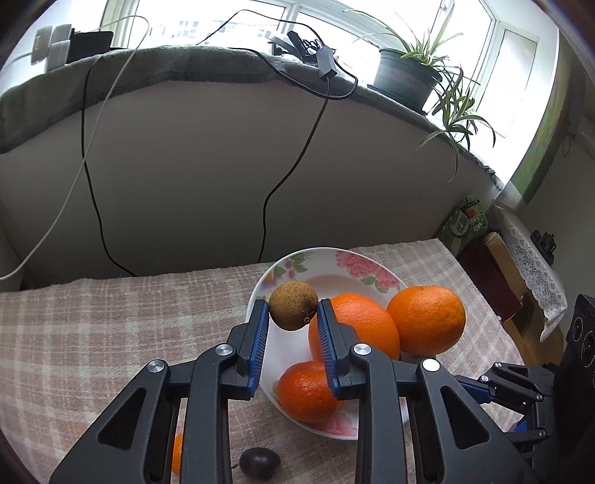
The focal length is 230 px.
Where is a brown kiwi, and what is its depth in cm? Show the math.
Position in the image: (293, 305)
Edge pixels: (275, 322), (311, 287)
Apparent size = sqrt((311 - 275)**2 + (322 - 287)**2) = 50 px
Physical size ~ 2.7 cm
Depth = focal length * physical size / apparent size = 230 * 2.7 / 50 = 12.4 cm
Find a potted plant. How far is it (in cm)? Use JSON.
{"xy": [405, 80], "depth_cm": 32.3}
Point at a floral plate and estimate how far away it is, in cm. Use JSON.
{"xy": [324, 276], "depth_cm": 22.1}
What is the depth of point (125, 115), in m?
0.17
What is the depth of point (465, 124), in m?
0.24
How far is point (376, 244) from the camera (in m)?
0.58
